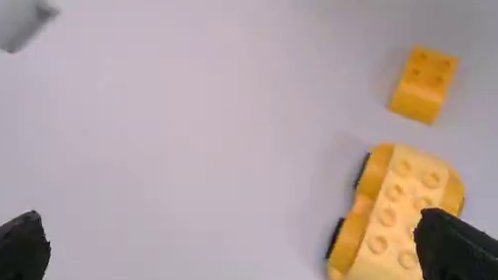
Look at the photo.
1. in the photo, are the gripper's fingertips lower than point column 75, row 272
No
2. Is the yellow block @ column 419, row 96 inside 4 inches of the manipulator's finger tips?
No
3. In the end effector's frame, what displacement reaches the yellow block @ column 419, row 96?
5.3 inches right, 1.9 inches down, 6.8 inches forward
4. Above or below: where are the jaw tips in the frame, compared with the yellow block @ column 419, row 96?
Below
